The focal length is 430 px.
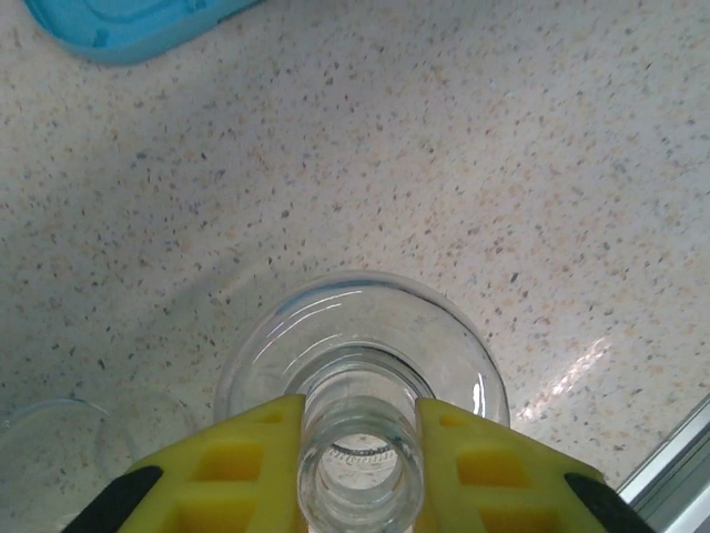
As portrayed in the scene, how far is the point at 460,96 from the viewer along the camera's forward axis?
21.5cm

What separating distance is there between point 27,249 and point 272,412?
0.18 meters

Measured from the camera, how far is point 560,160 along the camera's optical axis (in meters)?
0.21

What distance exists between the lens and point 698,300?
201mm

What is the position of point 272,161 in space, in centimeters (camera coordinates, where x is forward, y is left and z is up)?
(20.5, 3.9, 5.0)

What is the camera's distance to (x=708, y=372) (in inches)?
7.69

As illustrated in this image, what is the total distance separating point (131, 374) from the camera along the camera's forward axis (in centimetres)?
18.7

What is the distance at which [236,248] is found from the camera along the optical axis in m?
0.20

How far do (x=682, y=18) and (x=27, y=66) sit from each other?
1.101 ft

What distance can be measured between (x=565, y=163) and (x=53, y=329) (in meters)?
0.25

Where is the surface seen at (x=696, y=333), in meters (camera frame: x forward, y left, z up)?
(0.198, -0.158, -0.031)

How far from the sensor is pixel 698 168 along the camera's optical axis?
0.698 feet

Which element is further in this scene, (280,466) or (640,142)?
(640,142)

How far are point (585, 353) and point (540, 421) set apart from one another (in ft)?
0.12

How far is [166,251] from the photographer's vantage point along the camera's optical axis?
0.20 metres

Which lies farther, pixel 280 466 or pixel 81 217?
pixel 81 217
